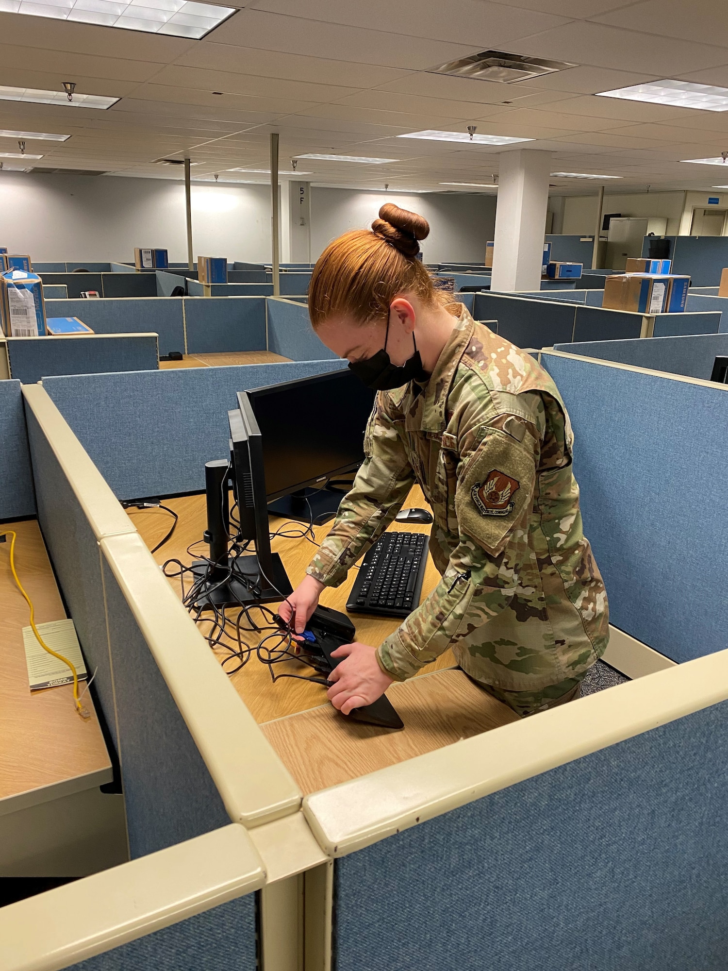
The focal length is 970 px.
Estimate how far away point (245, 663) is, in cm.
176.8
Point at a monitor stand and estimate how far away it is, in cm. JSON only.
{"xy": [239, 583], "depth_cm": 202.0}
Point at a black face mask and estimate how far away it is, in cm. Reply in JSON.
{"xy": [388, 371], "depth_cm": 158.9}
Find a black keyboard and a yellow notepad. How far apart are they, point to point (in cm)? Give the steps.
Black keyboard: pixel (390, 576), depth ≈ 202.9 cm
Yellow notepad: pixel (46, 661), depth ≈ 177.9 cm
Offset in the image plane ≈ 65.4 cm
Depth offset = 202.9 - 177.9 = 25.0 cm
Distance = √(offset in the image plane² + depth offset²) = √(65.4² + 25.0²) = 70.0 cm
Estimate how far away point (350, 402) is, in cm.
249.9
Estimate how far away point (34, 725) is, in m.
1.620
